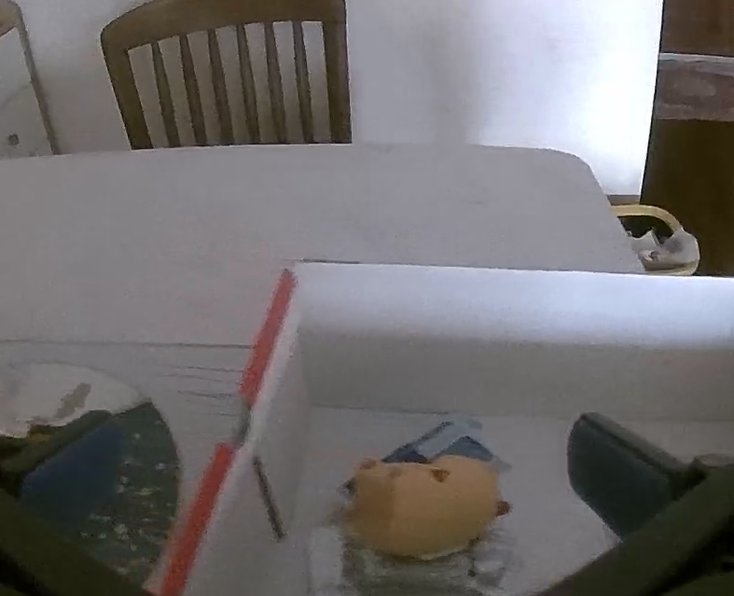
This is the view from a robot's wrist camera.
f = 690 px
How big is the depth gap between point 127,88 and point 205,547?
95.9 cm.
What is the distance between the camera and point 730,367?
35.9 cm.
Could you check which is nearer to the camera, point 123,190 or point 678,477?
Point 678,477.
Next: depth of point 630,221 minus depth of point 682,445.
100.9 cm.
